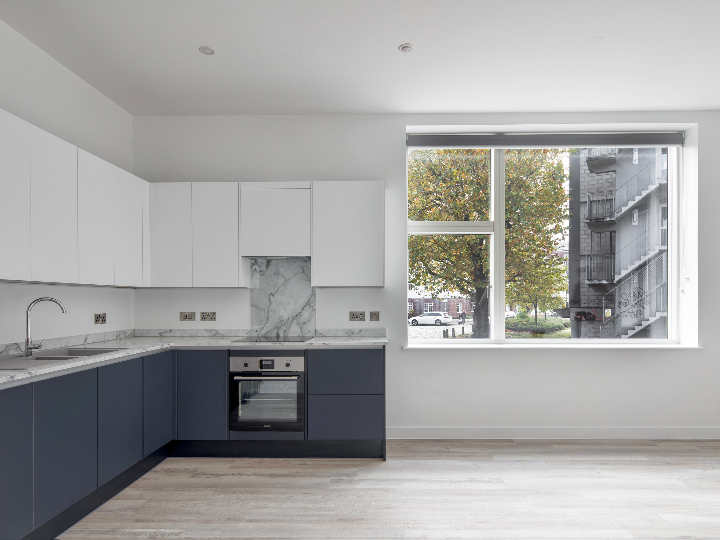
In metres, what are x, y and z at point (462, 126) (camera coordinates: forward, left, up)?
(3.69, -0.86, 1.20)

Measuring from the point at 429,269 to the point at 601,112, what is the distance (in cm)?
191

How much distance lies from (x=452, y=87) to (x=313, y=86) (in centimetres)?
101

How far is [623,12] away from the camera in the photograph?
2.32m

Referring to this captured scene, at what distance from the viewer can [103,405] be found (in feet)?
7.95

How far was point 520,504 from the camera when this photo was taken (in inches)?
98.5

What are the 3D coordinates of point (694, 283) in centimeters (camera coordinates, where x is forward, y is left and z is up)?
(367, -278, -11)

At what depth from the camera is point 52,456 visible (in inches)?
81.1

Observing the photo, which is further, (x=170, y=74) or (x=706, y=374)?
(x=706, y=374)

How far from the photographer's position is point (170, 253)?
3387 mm

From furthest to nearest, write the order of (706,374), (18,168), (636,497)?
(706,374) > (636,497) > (18,168)

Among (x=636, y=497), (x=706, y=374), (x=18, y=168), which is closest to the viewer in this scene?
(x=18, y=168)

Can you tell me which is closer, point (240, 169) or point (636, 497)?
point (636, 497)

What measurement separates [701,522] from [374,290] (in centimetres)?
244

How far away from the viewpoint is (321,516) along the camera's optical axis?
7.74 feet

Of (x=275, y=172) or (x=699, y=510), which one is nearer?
(x=699, y=510)

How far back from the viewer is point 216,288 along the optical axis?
3.68m

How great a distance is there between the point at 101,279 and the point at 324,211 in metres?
1.59

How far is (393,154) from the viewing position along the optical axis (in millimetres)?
3704

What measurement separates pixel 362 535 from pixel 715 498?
83.1 inches

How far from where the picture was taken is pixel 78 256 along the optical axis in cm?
254

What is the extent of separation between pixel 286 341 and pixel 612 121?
3179 mm

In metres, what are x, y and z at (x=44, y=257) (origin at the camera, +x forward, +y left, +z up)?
(2.28, 1.65, 0.06)
